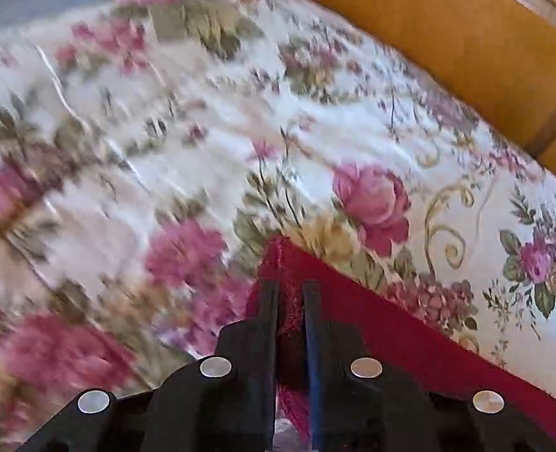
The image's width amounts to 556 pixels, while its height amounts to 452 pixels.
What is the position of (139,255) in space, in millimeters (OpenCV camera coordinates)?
(-66, 15, 178)

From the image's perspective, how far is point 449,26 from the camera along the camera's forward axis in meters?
0.38

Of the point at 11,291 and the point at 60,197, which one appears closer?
the point at 11,291

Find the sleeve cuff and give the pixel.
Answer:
(290,272)

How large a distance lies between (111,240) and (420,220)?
0.18 metres

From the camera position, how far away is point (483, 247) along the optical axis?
0.24 meters

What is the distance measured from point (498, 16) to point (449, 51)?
0.253 feet

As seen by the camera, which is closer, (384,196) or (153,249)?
(153,249)

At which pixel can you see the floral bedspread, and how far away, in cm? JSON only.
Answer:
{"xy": [68, 125], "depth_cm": 19.6}

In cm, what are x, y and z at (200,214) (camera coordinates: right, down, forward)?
(-4.0, -0.5, 20.0)

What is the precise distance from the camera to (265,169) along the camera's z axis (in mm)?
227

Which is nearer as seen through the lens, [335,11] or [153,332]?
[153,332]

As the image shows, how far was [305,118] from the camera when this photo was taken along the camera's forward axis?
10.19 inches

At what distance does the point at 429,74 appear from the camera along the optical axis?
429 millimetres

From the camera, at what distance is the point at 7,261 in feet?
0.50

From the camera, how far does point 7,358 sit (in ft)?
0.43

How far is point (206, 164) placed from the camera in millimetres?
217

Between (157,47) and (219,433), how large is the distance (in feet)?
0.81

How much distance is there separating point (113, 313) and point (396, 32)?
439mm
